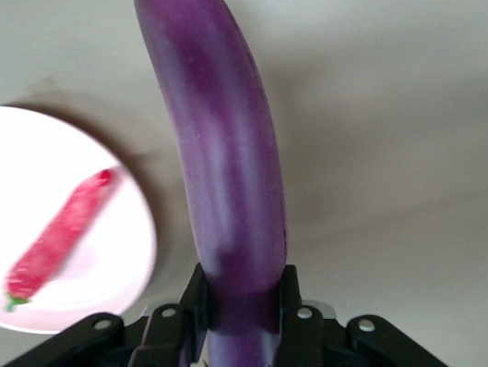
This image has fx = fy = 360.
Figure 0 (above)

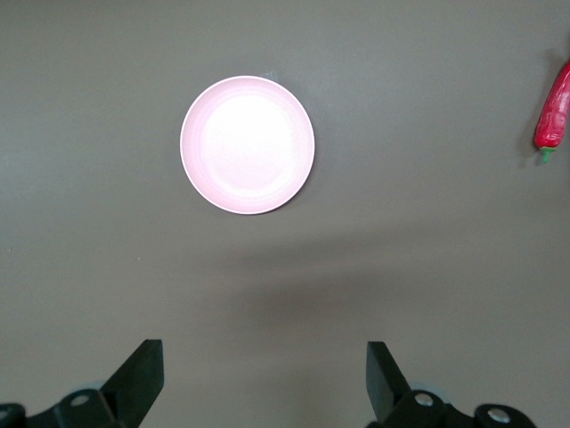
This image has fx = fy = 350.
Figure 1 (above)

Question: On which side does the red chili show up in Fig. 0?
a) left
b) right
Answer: a) left

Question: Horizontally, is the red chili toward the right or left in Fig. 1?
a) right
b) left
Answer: a) right

